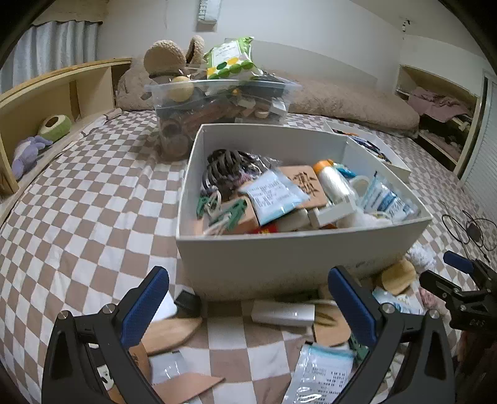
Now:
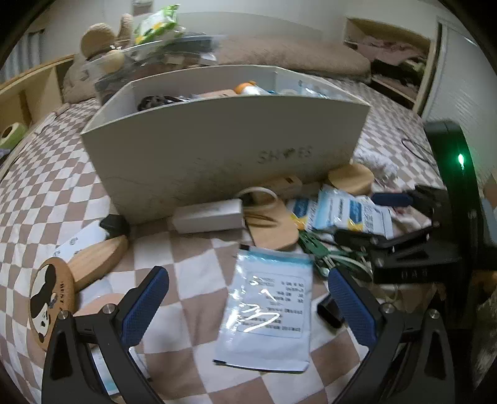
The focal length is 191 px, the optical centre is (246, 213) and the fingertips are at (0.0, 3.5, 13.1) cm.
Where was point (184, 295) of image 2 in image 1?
[255, 376]
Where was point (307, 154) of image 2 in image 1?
[372, 263]
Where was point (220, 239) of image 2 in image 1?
[289, 332]
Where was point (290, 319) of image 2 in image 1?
[331, 397]
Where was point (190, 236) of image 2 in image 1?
[263, 326]
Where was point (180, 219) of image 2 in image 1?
[259, 314]
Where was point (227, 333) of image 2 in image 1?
out of view
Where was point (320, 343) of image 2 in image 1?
out of view
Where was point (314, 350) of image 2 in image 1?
out of view
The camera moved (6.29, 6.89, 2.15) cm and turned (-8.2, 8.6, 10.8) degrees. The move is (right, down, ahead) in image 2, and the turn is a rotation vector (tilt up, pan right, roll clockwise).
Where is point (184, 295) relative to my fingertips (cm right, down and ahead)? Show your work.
Same point in image 1: (255, 376)
Lens distortion: too large to triangulate
Estimated depth ≈ 13.6 cm
Right of the camera ≈ -5.0 cm
Down from the camera ≈ 6.5 cm
From the fingertips = (right, down, depth) − fingertips = (-5.0, 6.5, 13.6) − (0.0, 3.5, 13.1) = (-5.0, 3.0, 0.5) cm
Between the fingers? no
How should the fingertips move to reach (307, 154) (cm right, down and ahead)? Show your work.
Same point in image 1: (372, 263)
Lens distortion: too large to triangulate
Estimated depth ≈ 19.7 cm
Right of the camera ≈ 6.8 cm
Down from the camera ≈ -6.4 cm
From the fingertips = (right, down, depth) − fingertips = (6.8, -6.4, 19.7) − (0.0, 3.5, 13.1) = (6.8, -9.9, 6.6) cm
Between the fingers? no
